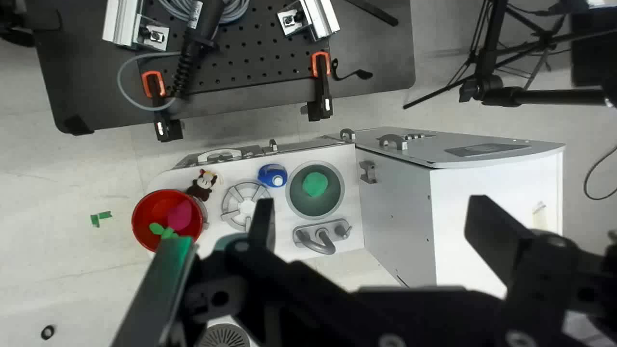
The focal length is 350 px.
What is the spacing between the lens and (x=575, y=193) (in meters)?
1.649

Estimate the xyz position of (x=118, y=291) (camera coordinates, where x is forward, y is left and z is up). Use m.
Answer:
(1.338, 0.722, -0.443)

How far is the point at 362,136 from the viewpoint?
1076 millimetres

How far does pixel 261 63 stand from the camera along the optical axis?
569 millimetres

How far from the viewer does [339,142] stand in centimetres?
101.0

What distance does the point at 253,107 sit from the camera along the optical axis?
59.2 centimetres

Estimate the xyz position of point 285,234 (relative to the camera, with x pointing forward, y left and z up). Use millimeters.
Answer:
(942, 65, -159)

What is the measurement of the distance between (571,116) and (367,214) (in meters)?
1.268

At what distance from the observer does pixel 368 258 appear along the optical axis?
150.2 centimetres

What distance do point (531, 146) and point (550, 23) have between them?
1.181m

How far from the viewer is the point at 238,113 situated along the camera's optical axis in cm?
131.5

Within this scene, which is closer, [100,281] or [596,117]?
[100,281]

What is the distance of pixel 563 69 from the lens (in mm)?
1524

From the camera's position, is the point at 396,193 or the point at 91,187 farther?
the point at 91,187

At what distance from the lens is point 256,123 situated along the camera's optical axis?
4.364 feet

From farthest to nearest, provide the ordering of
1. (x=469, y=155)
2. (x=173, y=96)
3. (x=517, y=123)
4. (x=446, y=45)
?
1. (x=517, y=123)
2. (x=446, y=45)
3. (x=469, y=155)
4. (x=173, y=96)

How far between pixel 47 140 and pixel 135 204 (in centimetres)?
35.6

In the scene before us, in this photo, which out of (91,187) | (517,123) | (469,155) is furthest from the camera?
(517,123)

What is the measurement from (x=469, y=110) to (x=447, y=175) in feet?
3.418

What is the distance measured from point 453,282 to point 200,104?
522 mm

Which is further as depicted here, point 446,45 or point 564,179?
point 564,179

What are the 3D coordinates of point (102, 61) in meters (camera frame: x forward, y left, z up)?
(0.534, 0.312, 0.171)

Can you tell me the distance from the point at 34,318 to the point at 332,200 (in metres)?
1.214
